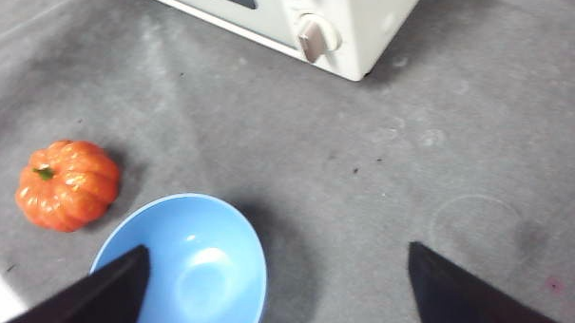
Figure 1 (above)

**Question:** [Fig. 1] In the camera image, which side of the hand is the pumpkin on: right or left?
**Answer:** left

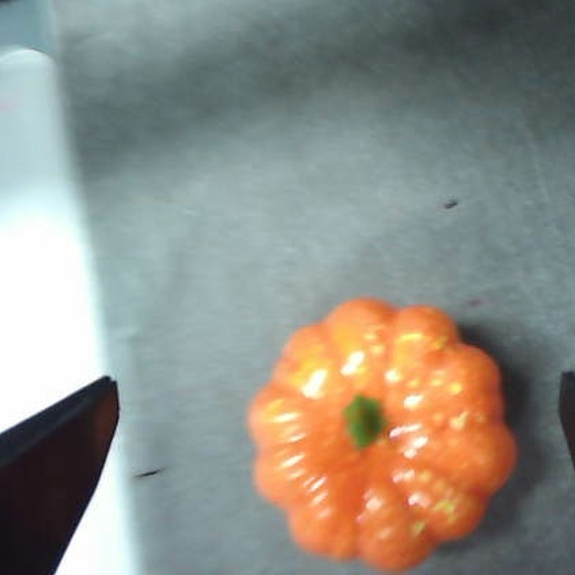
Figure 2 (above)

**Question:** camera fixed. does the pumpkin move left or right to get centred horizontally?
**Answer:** left

